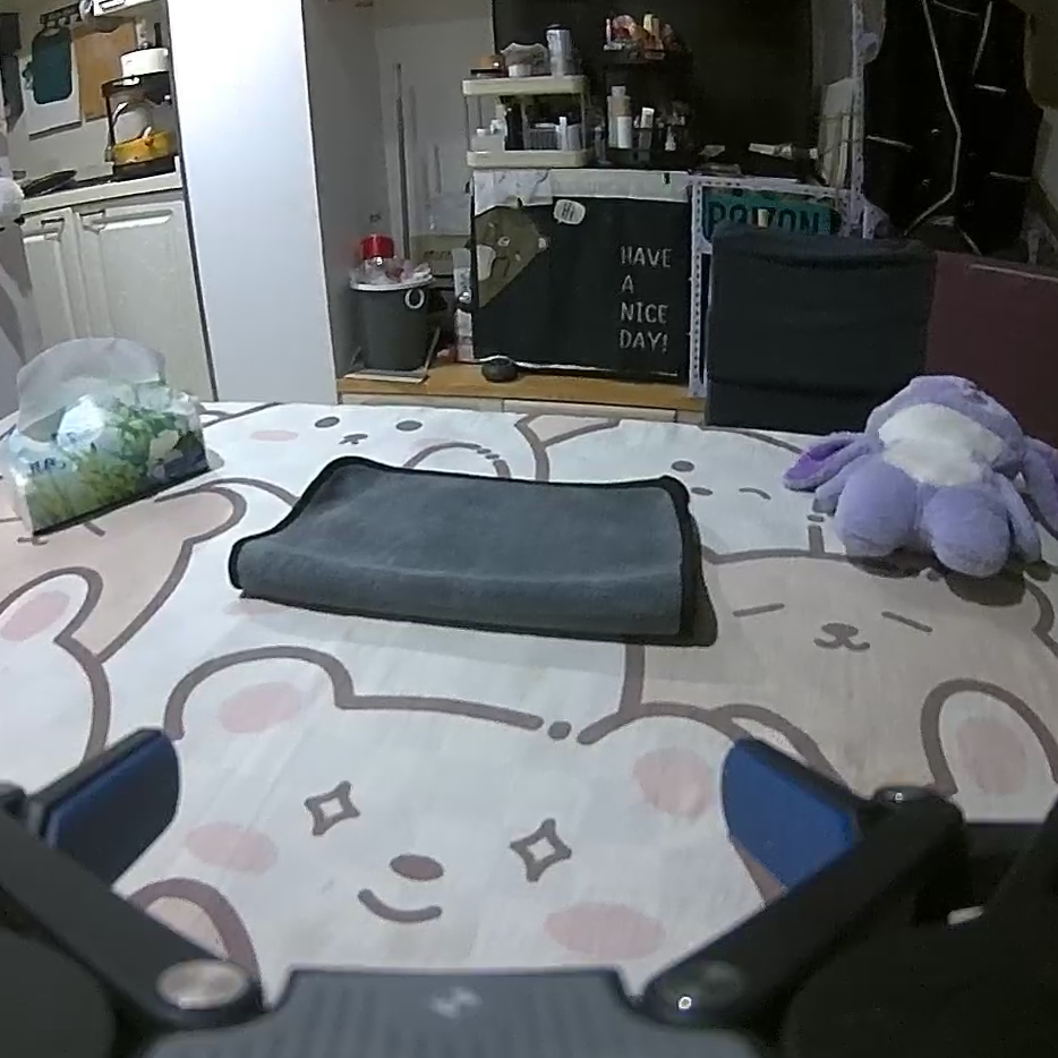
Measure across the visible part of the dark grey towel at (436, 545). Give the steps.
Real size ≈ 30.7 cm
Opposite edges: (261, 534), (699, 563)
Size in pixels = √((699 - 261)² + (563 - 534)²) = 439 px
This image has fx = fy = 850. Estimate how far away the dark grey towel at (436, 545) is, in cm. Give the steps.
Depth = focal length × real size / size in pixels = 850 × 30.7 / 439 = 59.4 cm
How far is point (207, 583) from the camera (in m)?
0.581
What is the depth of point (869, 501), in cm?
53.7
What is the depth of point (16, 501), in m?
0.672
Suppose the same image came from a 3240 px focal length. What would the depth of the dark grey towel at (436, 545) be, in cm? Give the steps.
Depth = focal length × real size / size in pixels = 3240 × 30.7 / 439 = 226.6 cm
